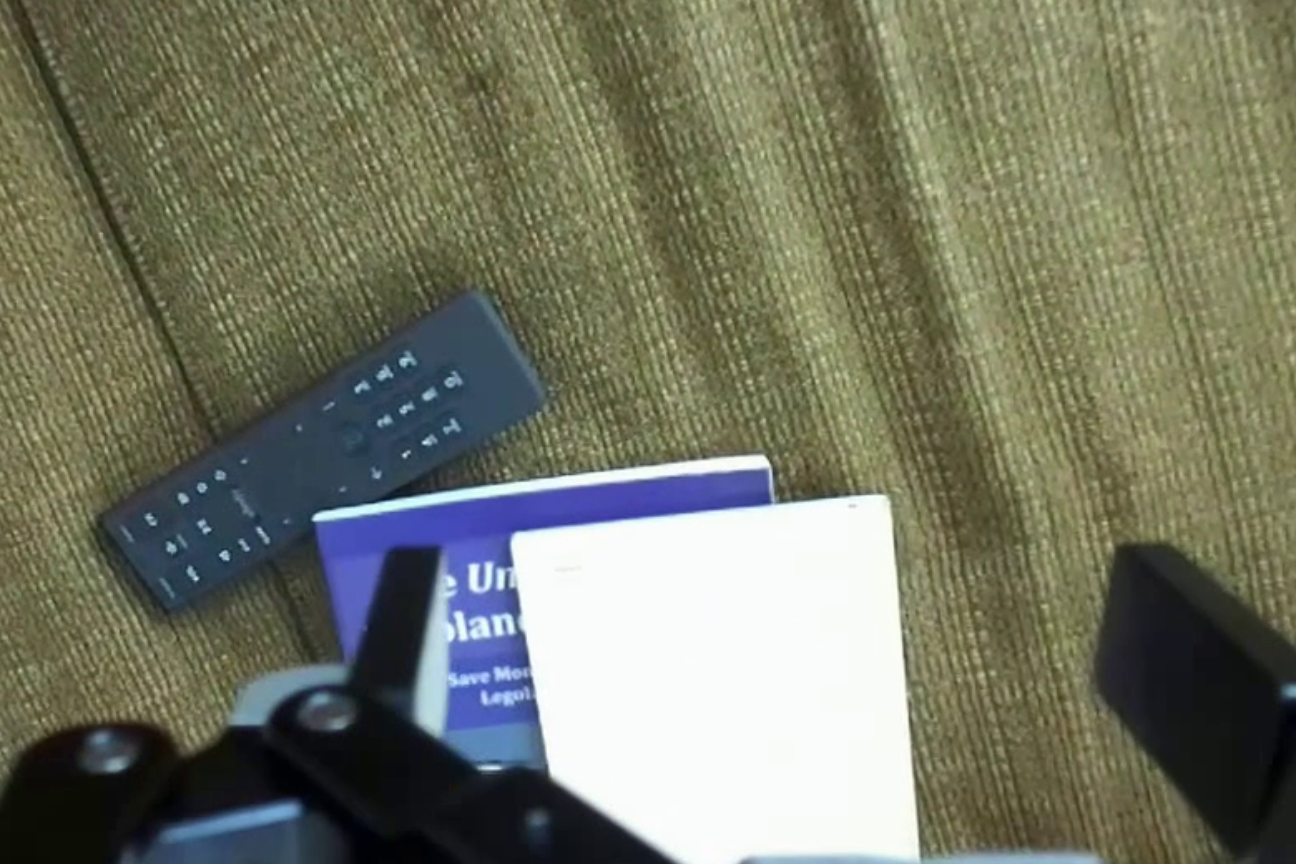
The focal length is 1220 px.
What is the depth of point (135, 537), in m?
0.446
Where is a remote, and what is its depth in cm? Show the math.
Pixel: (436, 389)
Endpoints: (289, 402), (349, 504)
Size in pixels = √((349 - 289)² + (504 - 402)²) = 118 px
True size ≈ 4.0 cm
Distance from the camera = focal length · true size / size in pixels = 1220 · 4.0 / 118 = 41.4 cm
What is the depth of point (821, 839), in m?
0.431
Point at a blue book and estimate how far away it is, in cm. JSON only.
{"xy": [472, 519], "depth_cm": 41.6}
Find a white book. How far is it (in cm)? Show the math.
Pixel: (708, 618)
Endpoints: (540, 708), (904, 675)
Size in pixels = √((904 - 540)² + (708 - 675)²) = 365 px
True size ≈ 12.5 cm
Distance from the camera = focal length · true size / size in pixels = 1220 · 12.5 / 365 = 41.8 cm
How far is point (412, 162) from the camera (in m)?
0.394
